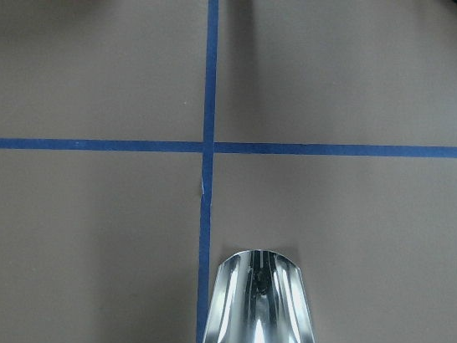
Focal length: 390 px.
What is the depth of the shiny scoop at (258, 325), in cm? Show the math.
Real span ≈ 9.0 cm
Endpoints: (206, 325), (311, 325)
Apparent span = 311 − 206 = 105 px
Depth = focal length × real span / apparent span = 390 × 9.0 / 105 = 33.4 cm
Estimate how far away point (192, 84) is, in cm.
36.4
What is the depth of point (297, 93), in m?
0.361
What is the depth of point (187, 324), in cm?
35.2
